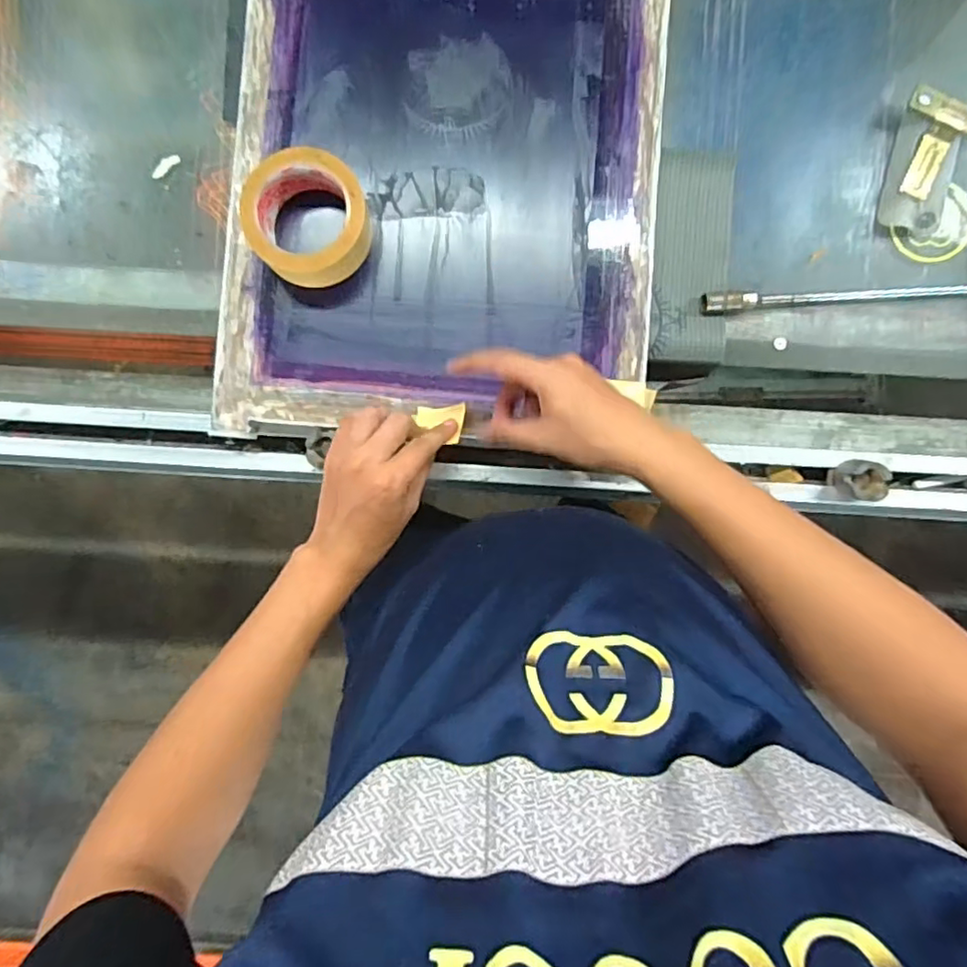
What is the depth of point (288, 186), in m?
0.507
